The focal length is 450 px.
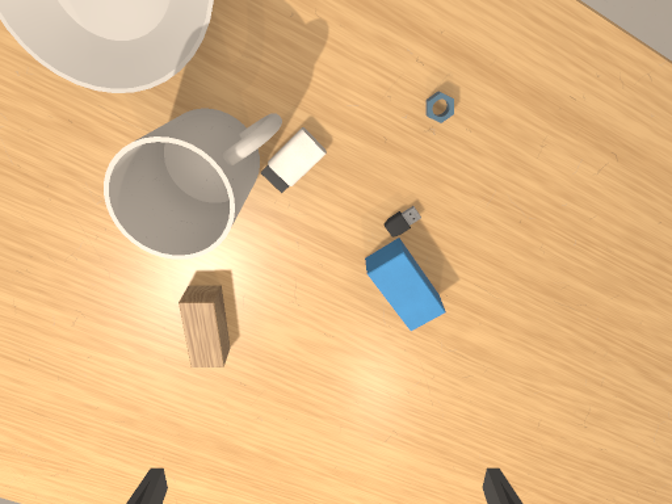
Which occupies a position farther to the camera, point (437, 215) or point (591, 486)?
point (591, 486)

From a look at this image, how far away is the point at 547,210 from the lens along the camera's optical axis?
0.382 metres

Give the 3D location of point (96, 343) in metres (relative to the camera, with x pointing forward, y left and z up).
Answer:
(0.444, 0.236, -0.090)

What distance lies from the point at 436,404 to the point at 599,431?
18.7 centimetres

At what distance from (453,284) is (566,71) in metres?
0.192

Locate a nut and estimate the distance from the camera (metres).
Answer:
(445,113), 0.340 metres

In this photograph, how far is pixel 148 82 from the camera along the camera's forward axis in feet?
1.035

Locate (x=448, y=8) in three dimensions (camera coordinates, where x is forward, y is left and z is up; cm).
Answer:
(31.5, -7.8, 17.0)

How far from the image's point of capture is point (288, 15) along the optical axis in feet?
1.040

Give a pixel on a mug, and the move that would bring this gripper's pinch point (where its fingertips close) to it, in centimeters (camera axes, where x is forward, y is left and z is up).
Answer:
(183, 184), offset (24.6, 12.2, 11.6)

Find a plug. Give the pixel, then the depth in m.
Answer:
(293, 160), 0.349 m

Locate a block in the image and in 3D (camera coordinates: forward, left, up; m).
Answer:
(404, 285), at (0.379, -0.058, -0.028)

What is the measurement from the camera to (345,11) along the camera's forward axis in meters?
0.316

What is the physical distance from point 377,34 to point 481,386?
351mm

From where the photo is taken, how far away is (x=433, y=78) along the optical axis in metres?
0.335

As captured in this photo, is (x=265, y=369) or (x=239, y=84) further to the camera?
(x=265, y=369)

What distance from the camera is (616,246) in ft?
1.301

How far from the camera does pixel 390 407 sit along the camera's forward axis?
1.581 ft

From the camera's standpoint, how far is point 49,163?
1.195 ft

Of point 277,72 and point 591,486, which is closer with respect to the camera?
point 277,72

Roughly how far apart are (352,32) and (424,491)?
0.506 metres
